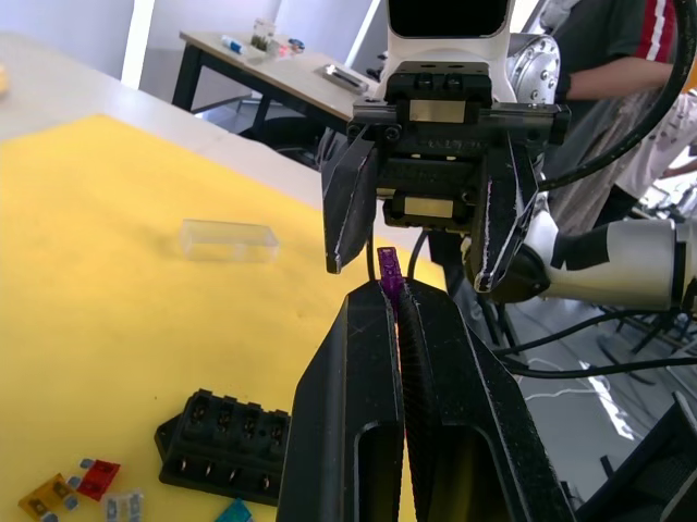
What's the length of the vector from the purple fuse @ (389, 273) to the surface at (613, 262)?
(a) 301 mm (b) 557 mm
a
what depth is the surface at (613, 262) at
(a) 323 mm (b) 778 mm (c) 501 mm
a
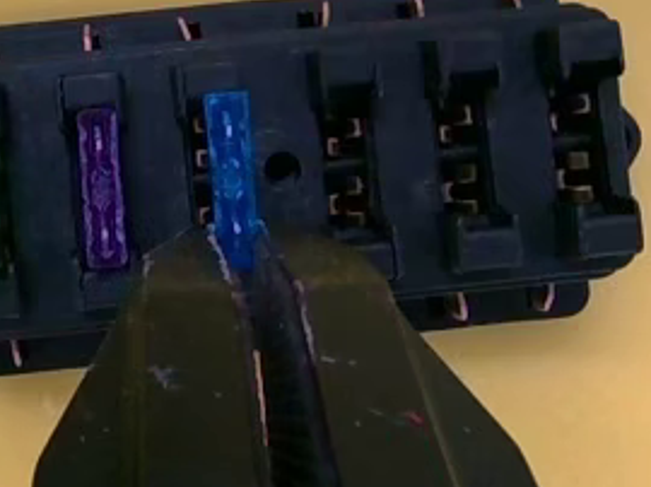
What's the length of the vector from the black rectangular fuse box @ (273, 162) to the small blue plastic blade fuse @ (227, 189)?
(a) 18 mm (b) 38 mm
a
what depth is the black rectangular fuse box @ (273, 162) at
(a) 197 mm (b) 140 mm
b
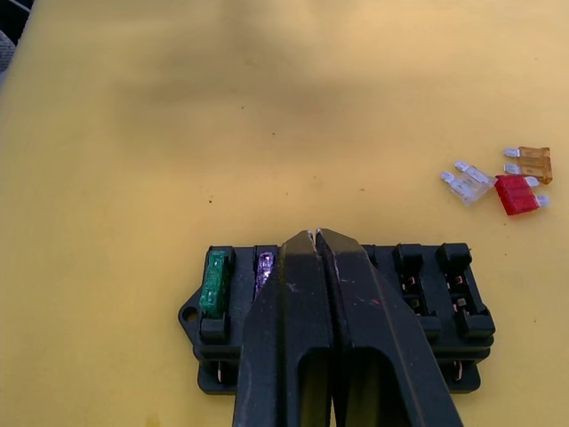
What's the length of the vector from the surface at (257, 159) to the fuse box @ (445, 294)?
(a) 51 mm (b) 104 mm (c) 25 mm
b
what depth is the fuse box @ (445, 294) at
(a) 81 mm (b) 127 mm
b
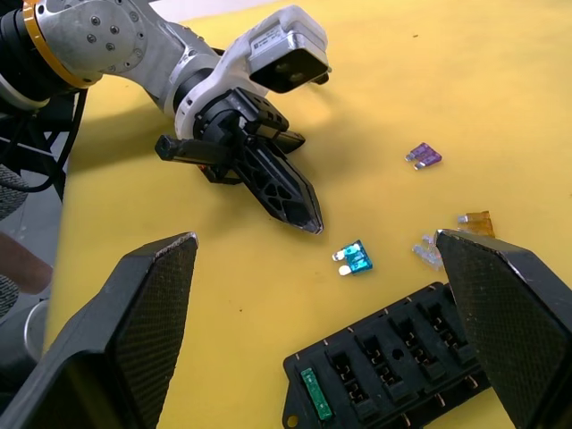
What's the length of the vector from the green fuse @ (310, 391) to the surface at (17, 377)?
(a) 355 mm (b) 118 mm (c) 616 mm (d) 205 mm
a
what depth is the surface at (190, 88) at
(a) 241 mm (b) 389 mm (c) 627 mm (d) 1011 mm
a
